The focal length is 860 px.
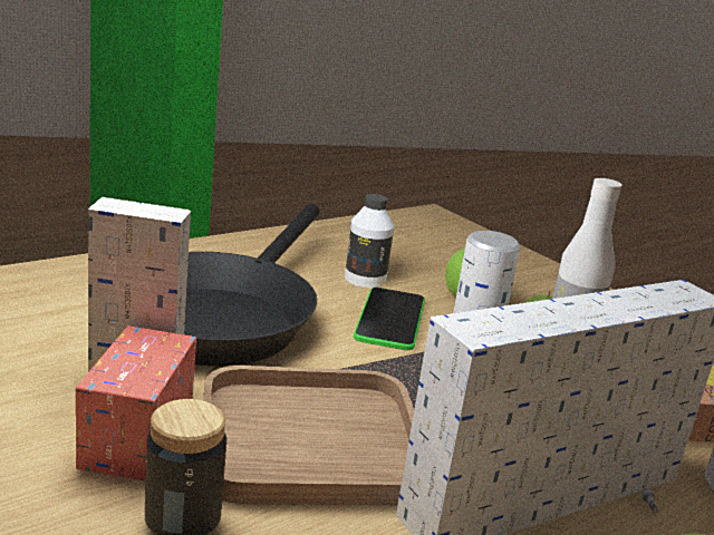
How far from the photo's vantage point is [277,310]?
3.508ft

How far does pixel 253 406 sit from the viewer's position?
0.86 m

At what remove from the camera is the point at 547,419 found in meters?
0.70

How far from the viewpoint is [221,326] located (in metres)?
1.01

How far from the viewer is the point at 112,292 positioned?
2.688 ft

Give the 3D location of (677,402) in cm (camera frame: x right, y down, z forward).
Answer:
(29.5, 12.5, 78.5)

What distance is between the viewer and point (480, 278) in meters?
1.04

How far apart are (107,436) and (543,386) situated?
0.36 m

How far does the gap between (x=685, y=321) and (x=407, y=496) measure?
0.28 metres

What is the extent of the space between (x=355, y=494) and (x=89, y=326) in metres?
0.31

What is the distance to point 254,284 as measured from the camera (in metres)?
1.10

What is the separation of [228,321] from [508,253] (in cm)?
34.4

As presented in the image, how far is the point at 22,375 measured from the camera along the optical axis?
2.861ft

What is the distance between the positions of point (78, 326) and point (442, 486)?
502 millimetres

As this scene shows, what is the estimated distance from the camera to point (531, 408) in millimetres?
681

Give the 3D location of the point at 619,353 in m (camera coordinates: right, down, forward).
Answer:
(0.218, 0.072, 0.710)

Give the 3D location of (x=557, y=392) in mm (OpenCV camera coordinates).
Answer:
(161, 101, 689)

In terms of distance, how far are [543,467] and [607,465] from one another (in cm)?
8.3
